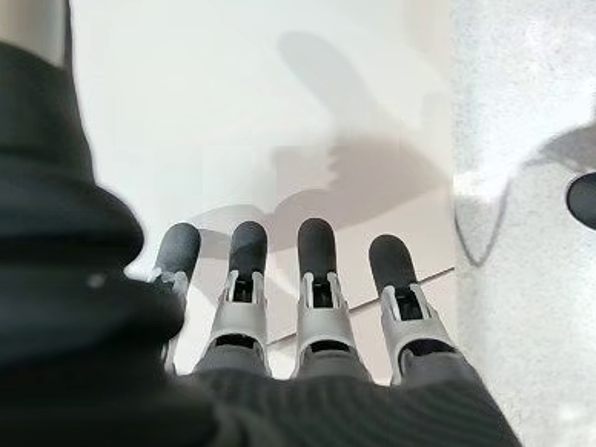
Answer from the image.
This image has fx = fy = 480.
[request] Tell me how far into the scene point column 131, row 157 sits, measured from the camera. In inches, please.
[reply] 5.9 inches
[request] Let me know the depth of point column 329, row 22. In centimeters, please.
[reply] 26.6 centimeters
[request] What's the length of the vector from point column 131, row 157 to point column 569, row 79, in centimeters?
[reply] 55.1 centimeters
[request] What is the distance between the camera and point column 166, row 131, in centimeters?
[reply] 16.2 centimeters
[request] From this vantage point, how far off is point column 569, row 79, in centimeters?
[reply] 54.5 centimeters
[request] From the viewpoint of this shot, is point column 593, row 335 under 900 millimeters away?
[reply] Yes
